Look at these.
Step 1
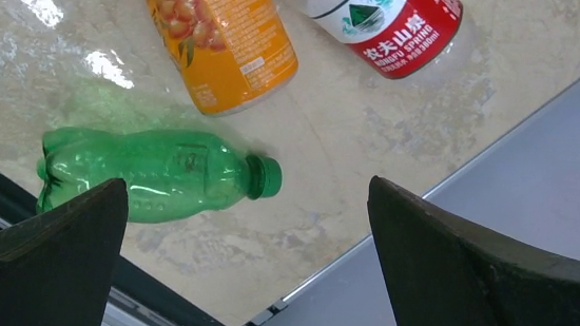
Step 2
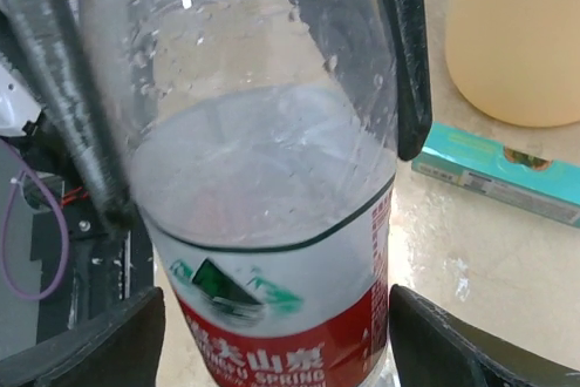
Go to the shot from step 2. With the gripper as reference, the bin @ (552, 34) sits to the right.
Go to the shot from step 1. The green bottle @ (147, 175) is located 10.7 cm from the end effector's fingertips.
